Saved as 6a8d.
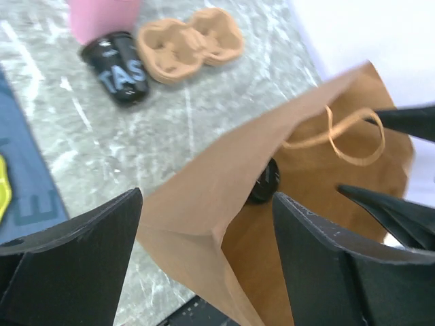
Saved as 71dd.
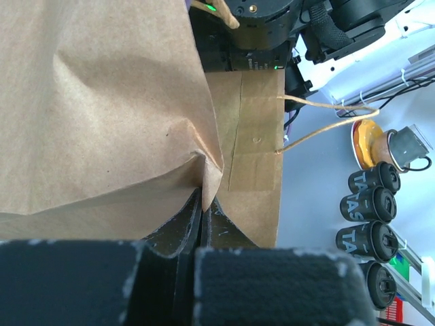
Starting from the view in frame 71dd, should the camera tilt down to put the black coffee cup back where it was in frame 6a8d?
yes
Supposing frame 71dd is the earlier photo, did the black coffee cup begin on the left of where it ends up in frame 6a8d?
no
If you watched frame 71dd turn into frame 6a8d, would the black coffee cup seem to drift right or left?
left
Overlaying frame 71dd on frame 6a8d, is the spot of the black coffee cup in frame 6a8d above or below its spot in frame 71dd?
above
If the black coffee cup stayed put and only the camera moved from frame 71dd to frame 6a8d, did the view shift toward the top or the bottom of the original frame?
the bottom
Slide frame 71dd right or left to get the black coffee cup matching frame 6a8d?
left
